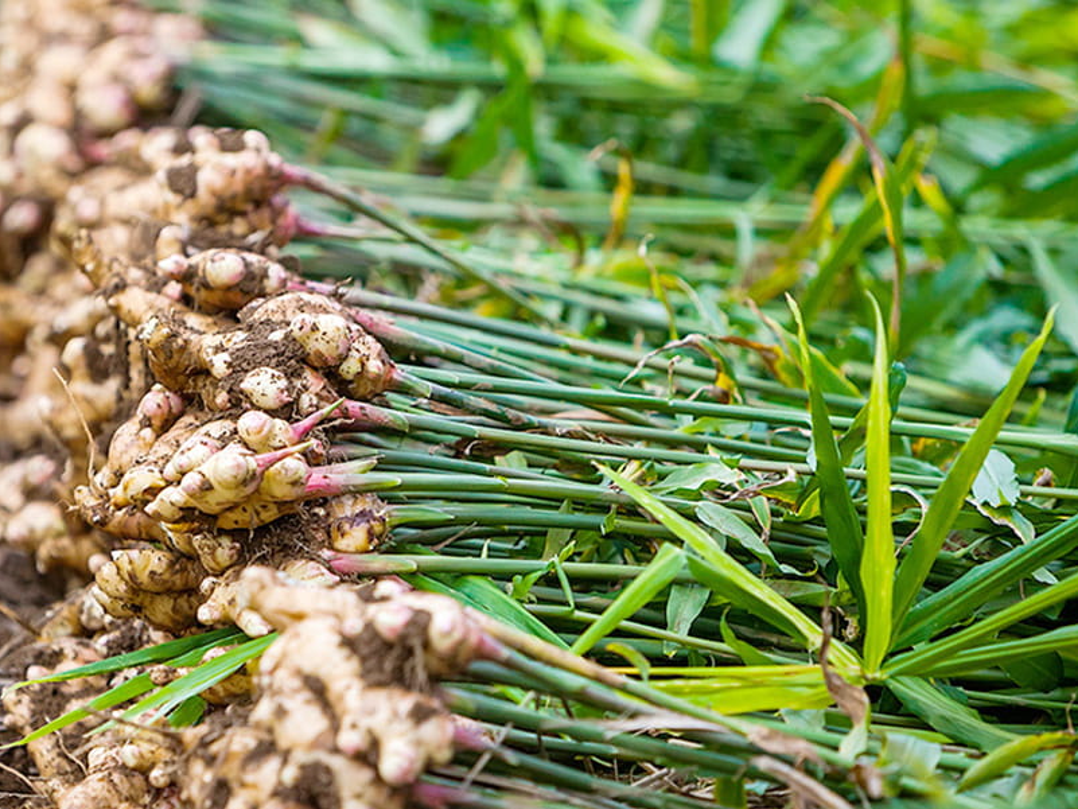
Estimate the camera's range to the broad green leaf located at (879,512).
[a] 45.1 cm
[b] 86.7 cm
b
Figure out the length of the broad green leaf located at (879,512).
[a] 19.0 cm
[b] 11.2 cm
a
